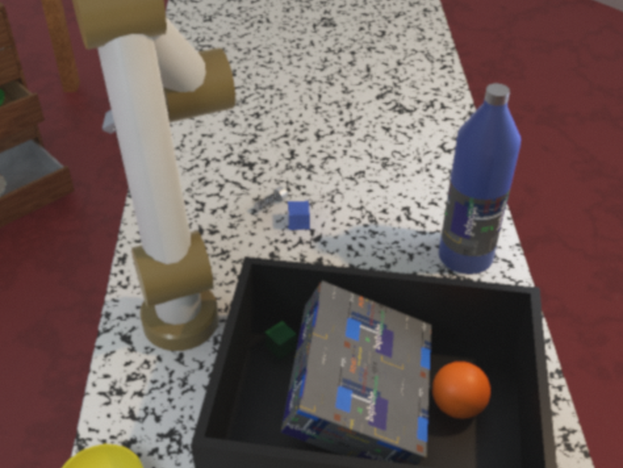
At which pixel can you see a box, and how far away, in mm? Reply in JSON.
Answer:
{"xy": [360, 379], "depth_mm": 976}

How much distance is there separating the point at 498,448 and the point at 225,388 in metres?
0.35

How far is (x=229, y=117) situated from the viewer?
1541 mm

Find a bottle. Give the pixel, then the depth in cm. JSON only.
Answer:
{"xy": [480, 186], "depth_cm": 111.4}

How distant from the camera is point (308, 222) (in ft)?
4.25

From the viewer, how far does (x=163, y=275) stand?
1.04 meters

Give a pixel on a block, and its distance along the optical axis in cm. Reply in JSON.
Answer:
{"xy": [280, 339], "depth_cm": 109.5}

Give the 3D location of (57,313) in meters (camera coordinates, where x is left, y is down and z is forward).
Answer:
(0.745, 0.233, 2.298)

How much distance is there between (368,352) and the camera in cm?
100.9

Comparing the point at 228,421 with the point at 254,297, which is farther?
the point at 254,297

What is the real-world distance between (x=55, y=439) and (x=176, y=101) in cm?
127.9

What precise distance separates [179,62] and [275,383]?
0.45 m

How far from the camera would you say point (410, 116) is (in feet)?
5.07

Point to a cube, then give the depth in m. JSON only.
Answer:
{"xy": [299, 214], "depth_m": 1.284}

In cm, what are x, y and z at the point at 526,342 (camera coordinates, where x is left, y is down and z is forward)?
(-28.2, 14.2, 104.2)

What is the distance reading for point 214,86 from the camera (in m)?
1.04

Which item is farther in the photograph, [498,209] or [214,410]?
[498,209]

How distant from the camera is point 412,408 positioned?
97.9cm

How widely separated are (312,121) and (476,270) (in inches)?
18.97

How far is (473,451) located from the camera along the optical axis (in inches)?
39.63

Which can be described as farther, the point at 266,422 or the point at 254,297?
the point at 254,297
